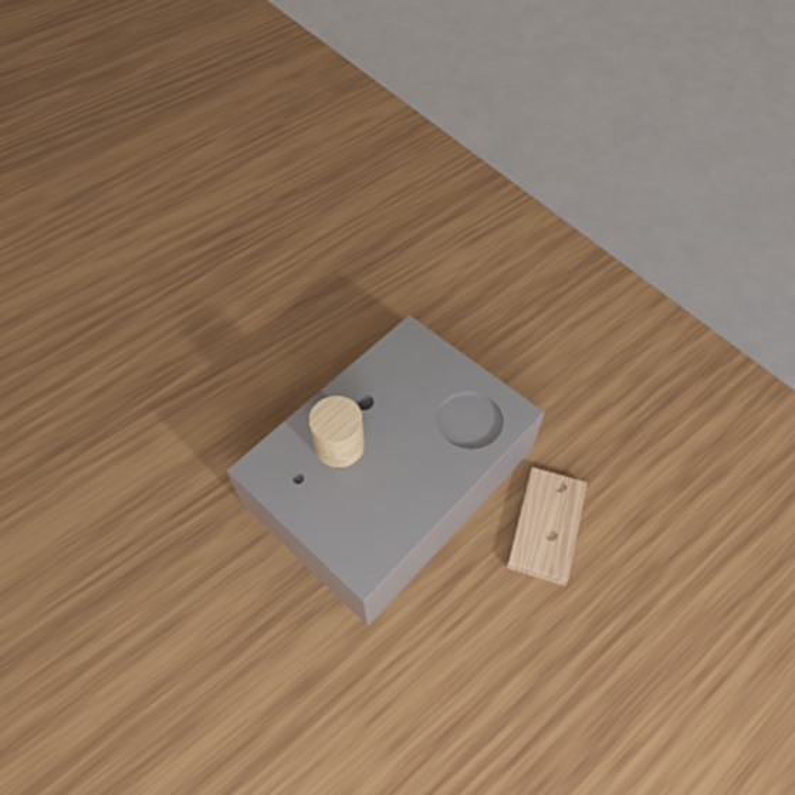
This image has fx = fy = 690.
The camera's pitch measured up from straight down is 32 deg.
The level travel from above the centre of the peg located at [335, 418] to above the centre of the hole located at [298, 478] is 36 mm.
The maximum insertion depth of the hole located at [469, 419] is 5 mm.
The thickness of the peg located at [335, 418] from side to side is 33 mm.
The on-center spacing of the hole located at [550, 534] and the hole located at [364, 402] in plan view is 151 mm.
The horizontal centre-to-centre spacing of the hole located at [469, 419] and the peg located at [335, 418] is 90 mm.
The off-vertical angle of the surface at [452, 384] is 90 deg.
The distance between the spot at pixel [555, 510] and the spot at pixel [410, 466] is 113 mm.
